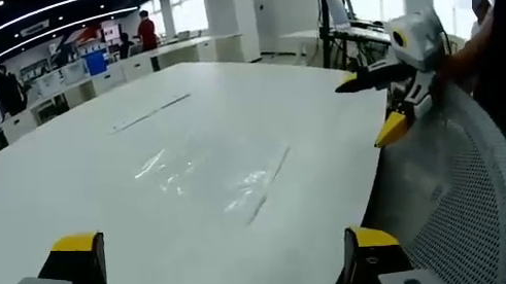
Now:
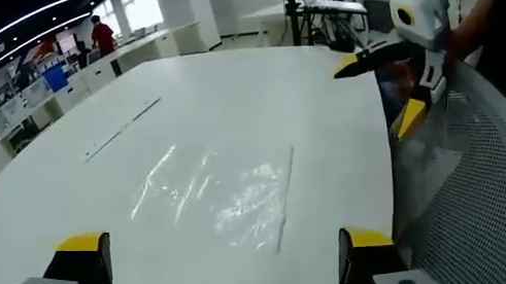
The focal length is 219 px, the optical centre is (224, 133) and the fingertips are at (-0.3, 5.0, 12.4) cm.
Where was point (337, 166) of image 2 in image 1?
[323, 168]
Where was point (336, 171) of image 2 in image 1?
[320, 172]
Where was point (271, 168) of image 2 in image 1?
[265, 161]
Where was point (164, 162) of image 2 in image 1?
[177, 144]
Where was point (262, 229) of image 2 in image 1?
[243, 207]
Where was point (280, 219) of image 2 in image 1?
[260, 202]
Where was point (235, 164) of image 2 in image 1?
[237, 155]
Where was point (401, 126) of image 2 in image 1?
[381, 134]
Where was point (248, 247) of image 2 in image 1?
[227, 219]
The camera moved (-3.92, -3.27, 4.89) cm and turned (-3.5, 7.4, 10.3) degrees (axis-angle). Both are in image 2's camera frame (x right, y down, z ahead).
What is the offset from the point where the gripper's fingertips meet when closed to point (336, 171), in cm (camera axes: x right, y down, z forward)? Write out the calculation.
In image 1: (320, 172)
Lens distortion: large, but it mostly cancels out here
Corrected for the turn = (320, 172) rotated by (3.5, -7.4, -10.3) degrees = (291, 143)
Parallax in x = 291 − 336 = -45 px
Pixels from centre = 291 − 224 = 67 px
Depth = (focal length × move right − pixels from centre × move ahead) / parallax = (219 × (-3.92) − 67 × 4.89) / (-45) = (-858.48 − 327.63) / (-45) = -1186.11 / (-45) = 26.4 cm
Right of the camera ≈ 15.1 cm
Down from the camera ≈ 5.1 cm
From the fingertips = (right, down, depth) − fingertips = (15.1, 5.1, 26.4) − (-0.3, 5.0, 12.4) = (15.4, 0.1, 14.0) cm
Between the fingers? no
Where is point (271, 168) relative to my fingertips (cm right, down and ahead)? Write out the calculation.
In image 1: (265, 161)
Lens distortion: small
Corrected for the turn = (265, 161) rotated by (3.5, -7.4, -10.3) degrees = (239, 142)
Parallax in x = 239 − 271 = -32 px
Pixels from centre = 239 − 224 = 15 px
Depth = (focal length × move right − pixels from centre × move ahead) / parallax = (219 × (-3.92) − 15 × 4.89) / (-32) = (-858.48 − 73.35) / (-32) = -931.83 / (-32) = 29.1 cm
Right of the camera ≈ 6.4 cm
Down from the camera ≈ 4.8 cm
From the fingertips = (right, down, depth) − fingertips = (6.4, 4.8, 29.1) − (-0.3, 5.0, 12.4) = (6.7, -0.2, 16.7) cm
Between the fingers? no
